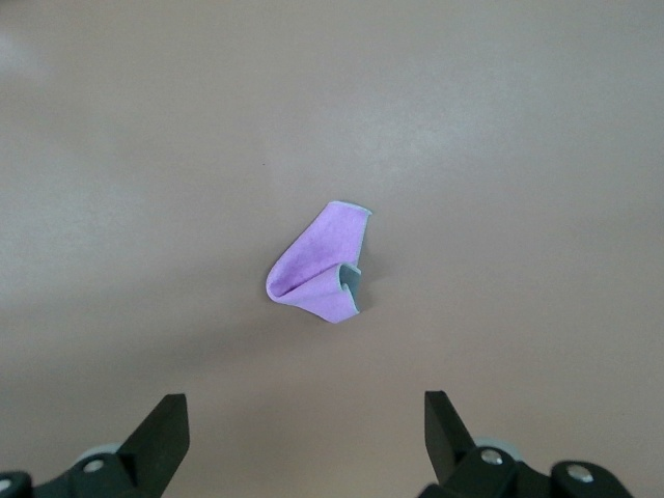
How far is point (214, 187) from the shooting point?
55.6 centimetres

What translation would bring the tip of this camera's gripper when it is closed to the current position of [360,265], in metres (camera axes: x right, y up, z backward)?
(0.048, 0.039, -0.405)

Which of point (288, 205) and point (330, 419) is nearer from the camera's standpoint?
point (288, 205)

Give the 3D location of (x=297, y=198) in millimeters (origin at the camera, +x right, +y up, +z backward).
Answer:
(-52, 72, -557)

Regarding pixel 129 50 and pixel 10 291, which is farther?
pixel 10 291

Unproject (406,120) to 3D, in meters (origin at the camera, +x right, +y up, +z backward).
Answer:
(0.096, 0.174, -0.537)

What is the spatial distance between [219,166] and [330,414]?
39.6cm

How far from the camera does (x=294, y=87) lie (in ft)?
1.75

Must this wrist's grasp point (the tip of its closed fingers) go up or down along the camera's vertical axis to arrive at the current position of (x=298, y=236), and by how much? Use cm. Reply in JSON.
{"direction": "up", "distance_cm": 8.0}

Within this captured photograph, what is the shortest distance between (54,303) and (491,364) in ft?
2.12

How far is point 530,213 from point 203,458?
0.60 metres

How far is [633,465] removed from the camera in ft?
1.98

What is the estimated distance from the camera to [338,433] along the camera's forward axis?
60.6 centimetres

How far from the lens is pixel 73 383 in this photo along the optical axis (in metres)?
0.60

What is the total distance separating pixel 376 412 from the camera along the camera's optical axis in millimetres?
600

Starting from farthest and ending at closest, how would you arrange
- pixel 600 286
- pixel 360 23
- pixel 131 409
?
pixel 131 409 → pixel 600 286 → pixel 360 23

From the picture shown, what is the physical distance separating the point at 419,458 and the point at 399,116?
1.650 feet

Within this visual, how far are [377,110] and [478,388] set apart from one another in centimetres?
42.5

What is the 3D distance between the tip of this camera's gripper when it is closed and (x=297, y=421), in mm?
485

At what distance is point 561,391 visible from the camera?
58.9 cm

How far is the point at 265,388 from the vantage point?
59.8 centimetres

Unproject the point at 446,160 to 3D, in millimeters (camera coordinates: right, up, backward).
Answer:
(152, 123, -544)

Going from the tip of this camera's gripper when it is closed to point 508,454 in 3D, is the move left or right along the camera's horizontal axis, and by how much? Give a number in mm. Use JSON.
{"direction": "right", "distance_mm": 57}

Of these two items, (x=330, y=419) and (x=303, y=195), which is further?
(x=330, y=419)

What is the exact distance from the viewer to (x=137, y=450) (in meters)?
0.11

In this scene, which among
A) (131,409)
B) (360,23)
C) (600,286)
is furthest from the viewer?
(131,409)

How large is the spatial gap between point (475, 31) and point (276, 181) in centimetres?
32.7
